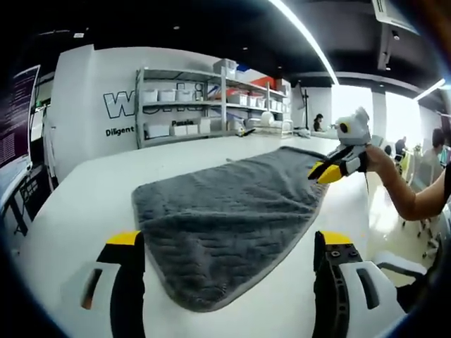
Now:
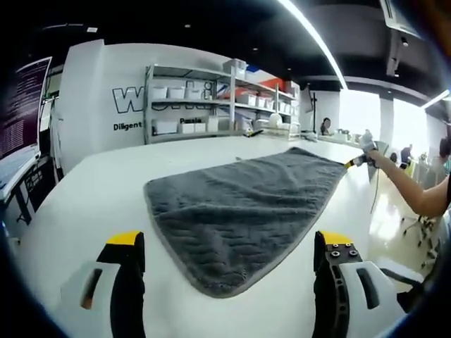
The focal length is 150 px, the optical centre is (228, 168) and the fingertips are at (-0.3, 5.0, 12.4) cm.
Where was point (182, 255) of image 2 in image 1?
[163, 265]
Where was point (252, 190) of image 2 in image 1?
[242, 193]
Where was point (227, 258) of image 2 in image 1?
[208, 270]
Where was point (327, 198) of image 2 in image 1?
[321, 198]
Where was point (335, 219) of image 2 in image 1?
[332, 218]
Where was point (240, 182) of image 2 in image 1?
[230, 184]
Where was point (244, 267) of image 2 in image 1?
[226, 280]
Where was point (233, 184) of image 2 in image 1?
[222, 188]
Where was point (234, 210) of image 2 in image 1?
[219, 216]
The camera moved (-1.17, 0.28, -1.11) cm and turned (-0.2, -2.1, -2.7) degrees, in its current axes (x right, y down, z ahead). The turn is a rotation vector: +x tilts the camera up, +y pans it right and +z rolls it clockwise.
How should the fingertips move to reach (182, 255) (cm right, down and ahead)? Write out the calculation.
Match in image 1: (163, 265)
Lens distortion: too large to triangulate
Depth by eye ≈ 14.2 cm
Right of the camera ≈ -5.2 cm
Down from the camera ≈ 9.8 cm
From the fingertips = (right, down, depth) − fingertips = (-5.2, 9.8, 14.2) − (-0.3, 5.0, 12.4) = (-4.9, 4.8, 1.8) cm
Between the fingers? no
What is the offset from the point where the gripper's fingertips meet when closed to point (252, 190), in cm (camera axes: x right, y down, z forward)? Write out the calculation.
Match in image 1: (242, 193)
Lens distortion: small
With the camera's turn undone = (242, 193) rotated by (0.2, 2.1, 2.7) degrees = (246, 193)
Disparity in x = 246 − 252 = -6 px, too small to triangulate
Depth by eye ≈ 29.7 cm
Right of the camera ≈ 4.9 cm
Down from the camera ≈ 4.5 cm
From the fingertips = (right, down, depth) − fingertips = (4.9, 4.5, 29.7) − (-0.3, 5.0, 12.4) = (5.2, -0.5, 17.3) cm
Between the fingers? no
